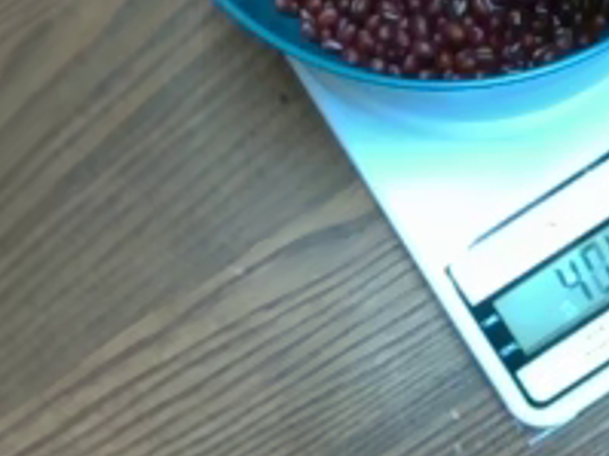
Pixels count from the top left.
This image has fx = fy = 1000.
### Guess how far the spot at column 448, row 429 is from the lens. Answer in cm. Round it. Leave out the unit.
33

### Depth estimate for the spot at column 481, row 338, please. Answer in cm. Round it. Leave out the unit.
31

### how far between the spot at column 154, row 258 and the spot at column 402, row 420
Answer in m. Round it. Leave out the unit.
0.10

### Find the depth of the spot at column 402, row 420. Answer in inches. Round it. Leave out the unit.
13

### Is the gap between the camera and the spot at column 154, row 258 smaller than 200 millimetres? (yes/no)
no

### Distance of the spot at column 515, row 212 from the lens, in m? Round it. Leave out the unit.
0.31

